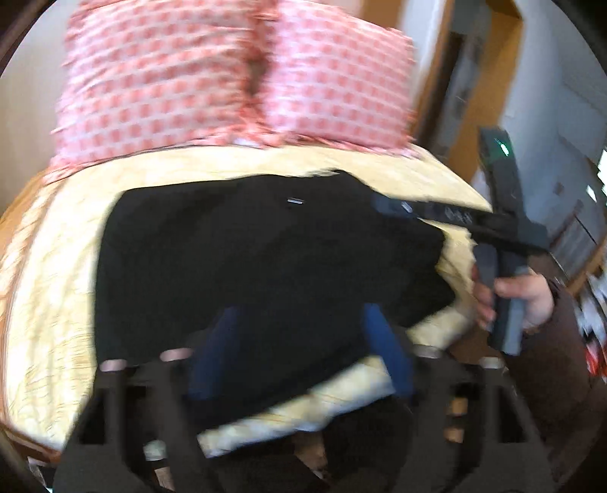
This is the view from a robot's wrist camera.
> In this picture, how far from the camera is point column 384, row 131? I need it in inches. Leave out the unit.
20.3
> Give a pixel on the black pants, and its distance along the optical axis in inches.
column 266, row 266, 8.0 in
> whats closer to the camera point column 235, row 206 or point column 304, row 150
point column 235, row 206
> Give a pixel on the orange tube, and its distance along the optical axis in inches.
Not in frame
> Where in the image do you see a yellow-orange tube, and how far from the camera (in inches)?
Not found
